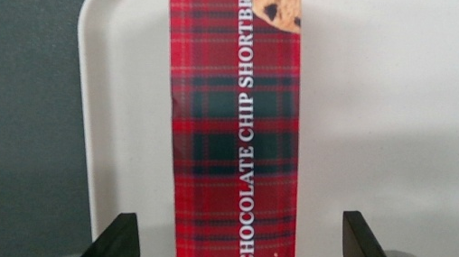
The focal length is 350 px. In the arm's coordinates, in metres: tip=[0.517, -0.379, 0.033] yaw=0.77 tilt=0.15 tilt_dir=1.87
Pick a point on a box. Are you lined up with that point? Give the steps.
Box: at (234, 123)
Spot straight below the gripper: (237, 213)
Offset right in the image ≈ -0.001 m
Offset up in the image ≈ 0.047 m
Image right, in the arm's axes = (cos(yaw), sin(yaw)) = (cos(0.77), sin(0.77)) = (0.718, 0.696)
Image up, in the arm's axes = (-sin(yaw), cos(yaw)) = (-0.696, 0.718)
Move = offset right × image right + offset up × image up = -0.001 × (0.718, 0.696) + 0.047 × (-0.696, 0.718) = (-0.033, 0.033) m
Target = tip + move = (0.517, -0.379) + (-0.033, 0.033) = (0.484, -0.346) m
Distance to move = √((-0.033)² + 0.033²) = 0.047 m
Lined up (within 0.02 m)? 0.047 ≥ 0.02, so no
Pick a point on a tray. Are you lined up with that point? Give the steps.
Tray: at (424, 105)
Spot straight below the gripper: (237, 213)
Offset right in the image ≈ 0.103 m
Offset up in the image ≈ 0.048 m
Image right, in the arm's axes = (cos(yaw), sin(yaw)) = (cos(0.77), sin(0.77)) = (0.718, 0.696)
Image up, in the arm's axes = (-sin(yaw), cos(yaw)) = (-0.696, 0.718)
Move = offset right × image right + offset up × image up = 0.103 × (0.718, 0.696) + 0.048 × (-0.696, 0.718) = (0.041, 0.106) m
Target = tip + move = (0.517, -0.379) + (0.041, 0.106) = (0.558, -0.273) m
Distance to move = √(0.041² + 0.106²) = 0.114 m
Lined up (within 0.02 m)? 0.114 ≥ 0.02, so no
